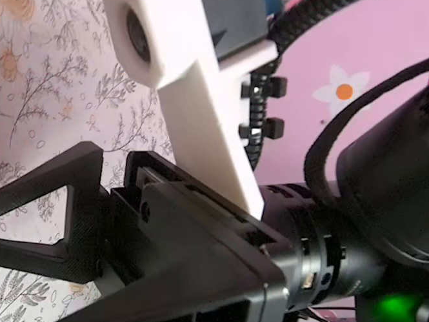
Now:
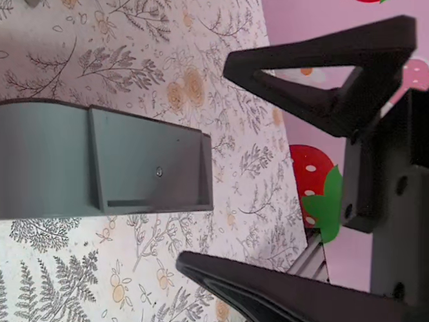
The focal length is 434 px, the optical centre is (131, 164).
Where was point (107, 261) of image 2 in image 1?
out of view
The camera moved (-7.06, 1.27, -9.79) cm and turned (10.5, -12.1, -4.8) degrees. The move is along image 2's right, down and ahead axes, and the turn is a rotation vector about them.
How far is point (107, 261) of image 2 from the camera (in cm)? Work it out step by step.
Match in image 1: out of view, so can't triangulate
Depth by eye ≈ 31.7 cm
